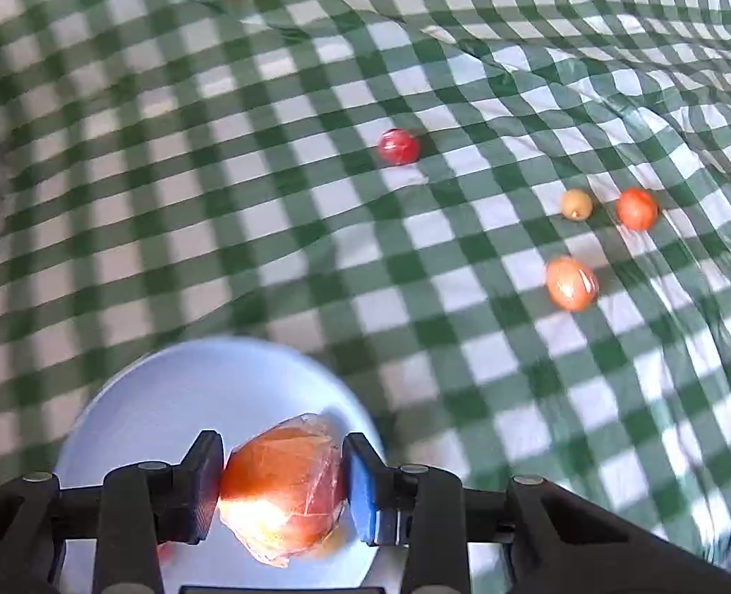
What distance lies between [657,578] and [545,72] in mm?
536

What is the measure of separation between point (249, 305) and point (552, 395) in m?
0.22

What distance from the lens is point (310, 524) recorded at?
0.12 meters

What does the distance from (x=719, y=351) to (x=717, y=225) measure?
14.0 cm

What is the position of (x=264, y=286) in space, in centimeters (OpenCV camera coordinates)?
(-7.3, -0.8, 37.8)

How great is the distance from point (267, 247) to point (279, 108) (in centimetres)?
16.1

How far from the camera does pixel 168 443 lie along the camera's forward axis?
30.4 cm

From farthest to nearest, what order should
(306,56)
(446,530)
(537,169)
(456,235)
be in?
1. (306,56)
2. (537,169)
3. (456,235)
4. (446,530)

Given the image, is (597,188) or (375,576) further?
(597,188)

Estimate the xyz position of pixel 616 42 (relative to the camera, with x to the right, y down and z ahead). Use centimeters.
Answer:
(32.0, -31.0, 54.1)

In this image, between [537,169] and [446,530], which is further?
[537,169]

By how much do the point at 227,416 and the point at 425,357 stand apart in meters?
0.14

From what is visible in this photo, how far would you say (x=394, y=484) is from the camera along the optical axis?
0.10 m

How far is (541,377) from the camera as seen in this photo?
348mm

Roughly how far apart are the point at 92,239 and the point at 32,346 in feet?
0.34

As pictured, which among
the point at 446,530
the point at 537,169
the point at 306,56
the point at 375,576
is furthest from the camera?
the point at 306,56

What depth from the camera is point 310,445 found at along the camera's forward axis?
0.14 m

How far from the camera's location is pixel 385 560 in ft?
0.93

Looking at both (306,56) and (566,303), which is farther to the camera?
(306,56)

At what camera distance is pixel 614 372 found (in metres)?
0.35

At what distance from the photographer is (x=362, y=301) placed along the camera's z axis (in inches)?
14.83

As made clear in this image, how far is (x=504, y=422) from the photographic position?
1.084 ft

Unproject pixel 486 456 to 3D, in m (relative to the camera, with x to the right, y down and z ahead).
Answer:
(0.079, 0.099, 0.317)
